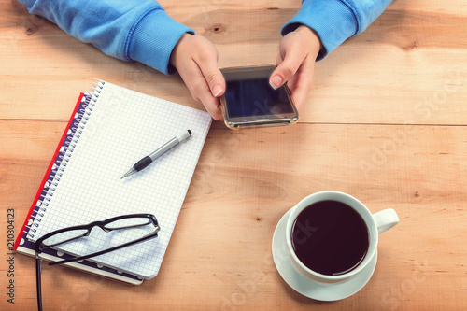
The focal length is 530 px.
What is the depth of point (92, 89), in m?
0.663
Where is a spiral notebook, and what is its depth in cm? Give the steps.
Position in the image: (103, 170)
Edge pixels: (71, 265), (161, 99)
Size in pixels = √((161 - 71)² + (265 - 99)²) = 189 px
Real size ≈ 22.0 cm
Depth = focal length × real size / size in pixels = 530 × 22.0 / 189 = 61.7 cm
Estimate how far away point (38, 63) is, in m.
0.676
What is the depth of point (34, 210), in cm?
60.3
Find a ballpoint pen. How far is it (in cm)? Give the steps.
Position in the image: (157, 153)
Edge pixels: (121, 177), (191, 131)
Size in pixels = √((191 - 121)² + (177 - 131)²) = 84 px
Real size ≈ 9.7 cm
Depth = focal length × real size / size in pixels = 530 × 9.7 / 84 = 61.2 cm
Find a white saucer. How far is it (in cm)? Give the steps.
Position in the image: (308, 284)
Edge pixels: (273, 251), (355, 292)
Size in pixels = √((355 - 273)² + (292 - 251)²) = 92 px
Real size ≈ 10.1 cm
Depth = focal length × real size / size in pixels = 530 × 10.1 / 92 = 58.2 cm
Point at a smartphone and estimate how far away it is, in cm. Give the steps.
Position in the image: (255, 99)
Edge pixels: (220, 70), (297, 119)
Size in pixels = √((297 - 220)² + (119 - 70)²) = 91 px
Real size ≈ 10.3 cm
Depth = focal length × real size / size in pixels = 530 × 10.3 / 91 = 60.0 cm
